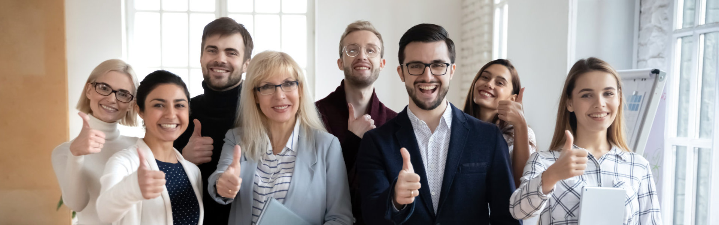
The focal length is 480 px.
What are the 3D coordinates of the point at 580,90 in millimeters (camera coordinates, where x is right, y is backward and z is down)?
(896, -1929, -89)

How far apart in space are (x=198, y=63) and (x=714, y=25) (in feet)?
15.9

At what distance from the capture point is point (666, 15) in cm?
349

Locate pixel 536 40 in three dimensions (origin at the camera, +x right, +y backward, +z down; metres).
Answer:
(1.55, -4.17, -0.63)

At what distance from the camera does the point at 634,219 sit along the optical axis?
180cm

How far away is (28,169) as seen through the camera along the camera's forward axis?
4953 mm

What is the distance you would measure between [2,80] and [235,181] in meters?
4.55

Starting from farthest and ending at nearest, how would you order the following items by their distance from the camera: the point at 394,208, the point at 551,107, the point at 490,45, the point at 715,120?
the point at 490,45 → the point at 551,107 → the point at 715,120 → the point at 394,208

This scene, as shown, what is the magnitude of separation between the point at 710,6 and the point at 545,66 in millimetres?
1176

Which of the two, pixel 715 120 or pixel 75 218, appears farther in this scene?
pixel 75 218

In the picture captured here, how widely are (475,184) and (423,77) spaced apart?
0.42 m

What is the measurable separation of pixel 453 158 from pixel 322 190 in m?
0.55

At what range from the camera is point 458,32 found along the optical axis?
568cm

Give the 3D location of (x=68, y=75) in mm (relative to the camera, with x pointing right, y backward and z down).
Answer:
(-3131, -5117, -393)

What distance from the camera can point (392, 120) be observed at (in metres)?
1.85

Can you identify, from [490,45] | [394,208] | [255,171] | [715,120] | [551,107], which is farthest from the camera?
[490,45]

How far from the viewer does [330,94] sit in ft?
8.64

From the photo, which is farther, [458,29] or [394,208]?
[458,29]

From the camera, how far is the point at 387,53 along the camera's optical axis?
555 centimetres

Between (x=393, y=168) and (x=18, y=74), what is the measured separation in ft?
15.9

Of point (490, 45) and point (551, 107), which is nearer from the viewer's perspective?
point (551, 107)

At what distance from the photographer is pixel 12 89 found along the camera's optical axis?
4863 mm

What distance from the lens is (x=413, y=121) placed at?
5.92 feet
